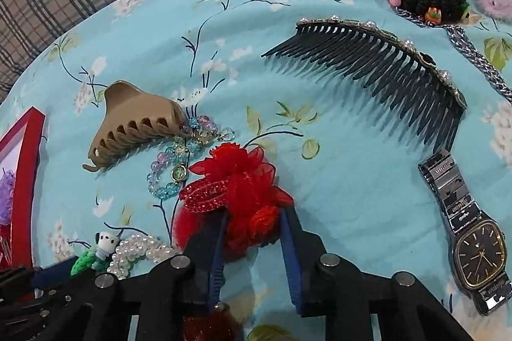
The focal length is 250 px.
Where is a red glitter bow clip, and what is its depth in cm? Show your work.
Location: (236, 182)
Opposite edges: (180, 191), (284, 206)
Size in the image = sqrt((284 - 180)^2 + (206 - 191)^2) = 105 px
Real size ≈ 5.1 cm
Distance from the camera = focal length * real size / size in the image = 250 * 5.1 / 105 = 12.1 cm
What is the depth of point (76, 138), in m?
0.240
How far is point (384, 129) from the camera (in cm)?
11.5
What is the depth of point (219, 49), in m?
0.190
